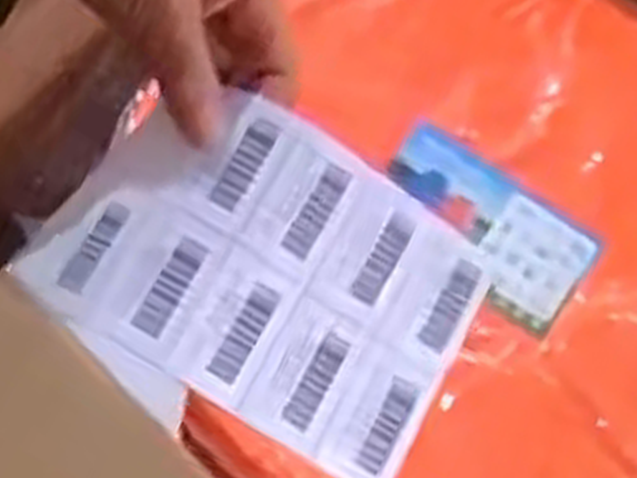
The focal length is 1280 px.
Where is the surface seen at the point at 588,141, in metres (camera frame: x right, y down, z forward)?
(0.223, -0.081, 1.079)

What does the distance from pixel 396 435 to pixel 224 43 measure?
15.8 centimetres

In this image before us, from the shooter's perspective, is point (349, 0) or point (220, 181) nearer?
point (220, 181)

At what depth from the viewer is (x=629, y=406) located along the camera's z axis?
0.963 metres

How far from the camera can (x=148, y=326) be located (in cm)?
43.8

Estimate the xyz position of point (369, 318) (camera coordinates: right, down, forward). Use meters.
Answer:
(0.018, 0.029, 0.463)

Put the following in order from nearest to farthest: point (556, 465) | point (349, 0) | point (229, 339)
point (229, 339) → point (556, 465) → point (349, 0)

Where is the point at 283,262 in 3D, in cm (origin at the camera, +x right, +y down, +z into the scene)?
(-1.2, 0.8, 45.3)

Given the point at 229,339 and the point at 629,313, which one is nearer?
the point at 229,339

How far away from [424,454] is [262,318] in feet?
1.624

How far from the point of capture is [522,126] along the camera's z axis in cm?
109.6

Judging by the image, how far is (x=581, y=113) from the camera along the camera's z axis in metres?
1.082

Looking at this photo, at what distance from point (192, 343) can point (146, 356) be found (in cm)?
1.7

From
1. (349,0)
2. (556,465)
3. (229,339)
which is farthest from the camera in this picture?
(349,0)

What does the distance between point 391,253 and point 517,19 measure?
0.686 meters

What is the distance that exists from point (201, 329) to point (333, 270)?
0.179 feet

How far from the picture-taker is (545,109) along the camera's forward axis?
1.089m

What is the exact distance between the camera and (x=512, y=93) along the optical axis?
1099mm

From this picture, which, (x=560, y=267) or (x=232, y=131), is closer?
(x=232, y=131)

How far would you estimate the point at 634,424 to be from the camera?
0.954 metres

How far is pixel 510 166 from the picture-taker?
106.0cm

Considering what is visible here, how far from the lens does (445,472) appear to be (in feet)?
2.973

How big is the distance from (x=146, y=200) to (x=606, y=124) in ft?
2.289
